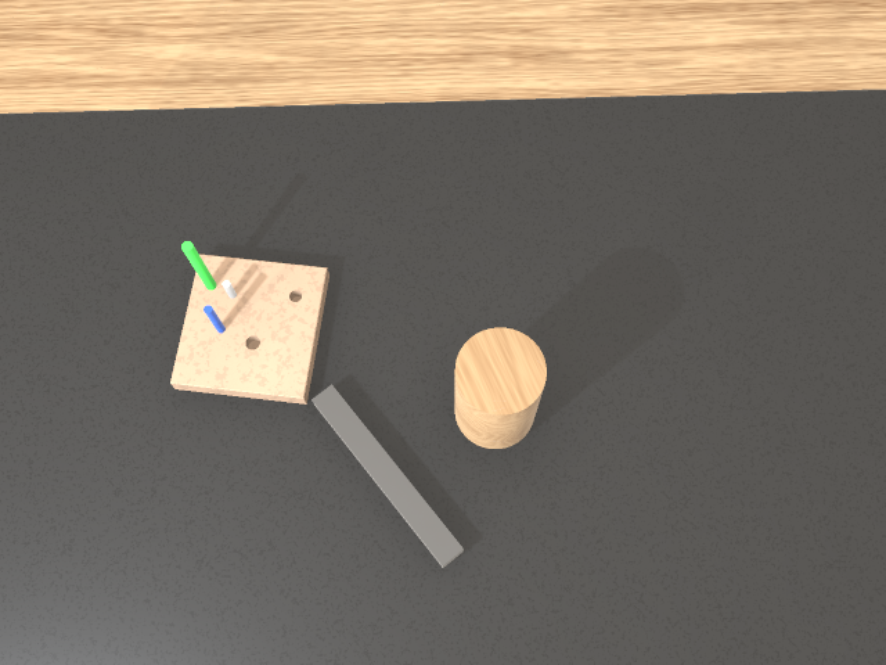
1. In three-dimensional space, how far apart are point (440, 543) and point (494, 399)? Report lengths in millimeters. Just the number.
88
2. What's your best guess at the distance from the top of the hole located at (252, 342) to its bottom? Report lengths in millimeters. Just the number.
7
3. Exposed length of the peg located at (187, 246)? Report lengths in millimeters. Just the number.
51
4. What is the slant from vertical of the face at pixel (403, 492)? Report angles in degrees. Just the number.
90
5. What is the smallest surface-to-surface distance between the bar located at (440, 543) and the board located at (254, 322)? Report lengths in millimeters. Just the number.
4
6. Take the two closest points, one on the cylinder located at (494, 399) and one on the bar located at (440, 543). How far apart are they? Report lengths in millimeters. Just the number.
40
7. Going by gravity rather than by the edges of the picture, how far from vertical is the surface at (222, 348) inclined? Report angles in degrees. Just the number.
90
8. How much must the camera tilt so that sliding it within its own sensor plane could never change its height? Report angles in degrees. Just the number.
20
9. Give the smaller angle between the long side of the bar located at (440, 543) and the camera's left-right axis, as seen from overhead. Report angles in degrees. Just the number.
51
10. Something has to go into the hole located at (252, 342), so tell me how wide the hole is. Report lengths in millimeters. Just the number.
8
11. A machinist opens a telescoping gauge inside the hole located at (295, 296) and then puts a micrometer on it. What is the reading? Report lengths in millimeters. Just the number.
7
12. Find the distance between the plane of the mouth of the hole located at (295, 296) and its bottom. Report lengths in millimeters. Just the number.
9
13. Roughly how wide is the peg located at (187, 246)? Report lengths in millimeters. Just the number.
6
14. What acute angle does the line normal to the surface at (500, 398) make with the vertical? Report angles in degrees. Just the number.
0
